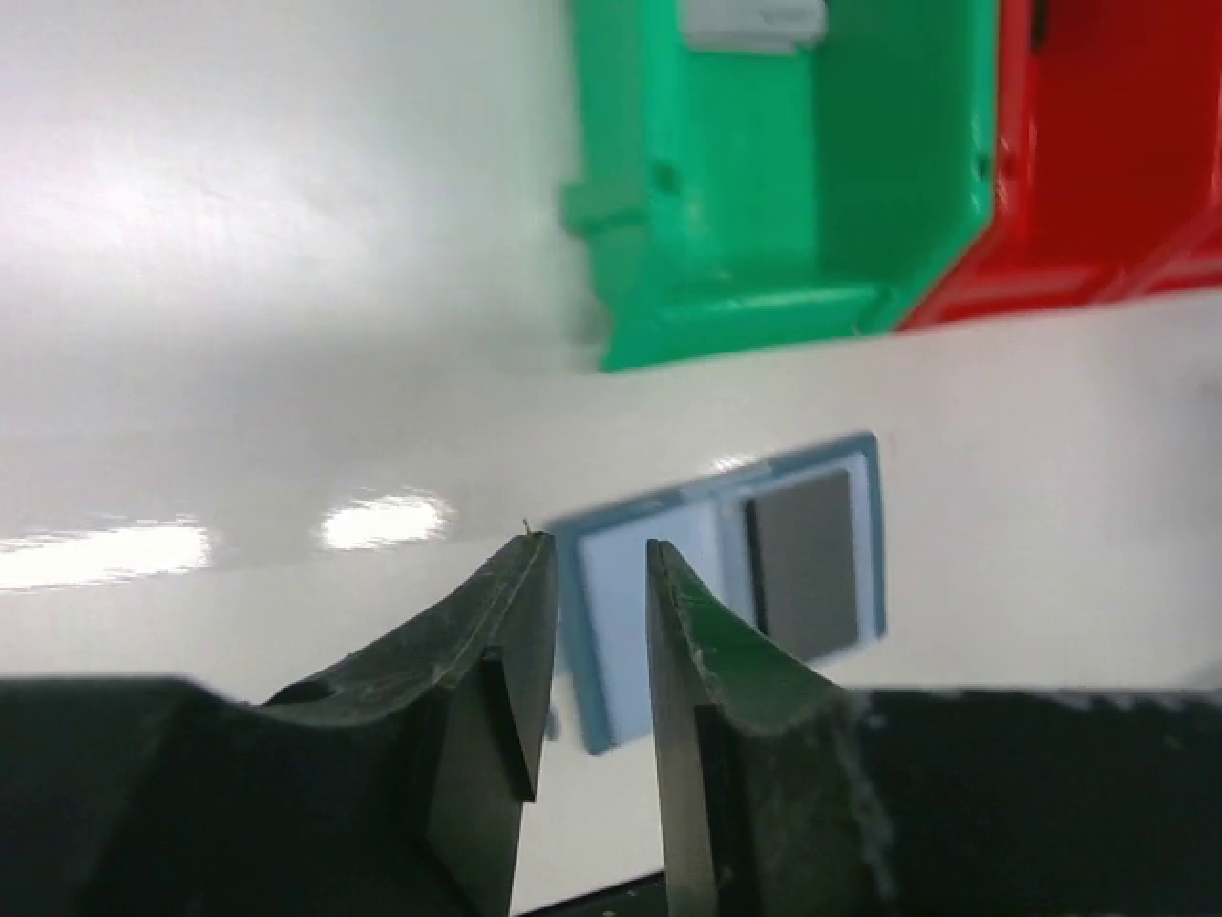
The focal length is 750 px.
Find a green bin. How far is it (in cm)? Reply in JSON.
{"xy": [766, 199], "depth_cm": 28.8}
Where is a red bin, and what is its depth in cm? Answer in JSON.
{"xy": [1110, 176], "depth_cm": 31.0}
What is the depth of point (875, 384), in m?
0.330
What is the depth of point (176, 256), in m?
0.220
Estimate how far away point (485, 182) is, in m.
0.249
